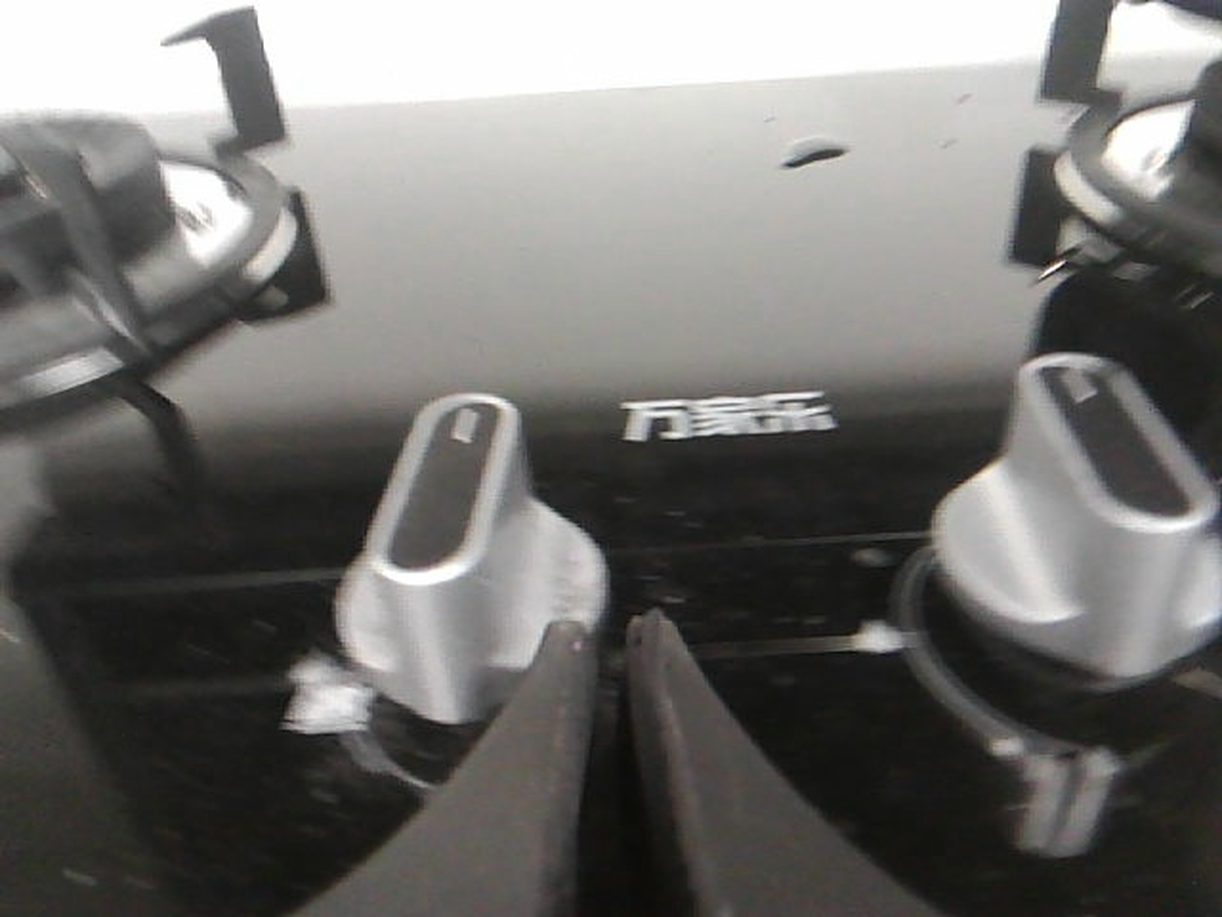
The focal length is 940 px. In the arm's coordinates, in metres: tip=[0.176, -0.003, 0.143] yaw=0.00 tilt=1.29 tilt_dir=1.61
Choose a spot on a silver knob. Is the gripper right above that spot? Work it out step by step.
Silver knob: at (459, 554)
Going straight down, the gripper lands at: (631, 838)
Error right in the image: about -0.020 m
Error up in the image: about 0.018 m
Image right, in the arm's axes = (cos(yaw), sin(yaw)) = (cos(0.00), sin(0.00)) = (1.000, 0.000)
Image up, in the arm's axes = (-sin(yaw), cos(yaw)) = (0.000, 1.000)
Move = error right * image right + error up * image up = -0.020 * (1.000, 0.000) + 0.018 * (0.000, 1.000) = (-0.020, 0.018) m
Target = tip + move = (0.176, -0.003) + (-0.020, 0.018) = (0.156, 0.015) m
Length of the move = sqrt((-0.020)^2 + 0.018^2) = 0.027 m
Lined up (within 0.02 m)? 0.027 >= 0.02, so no
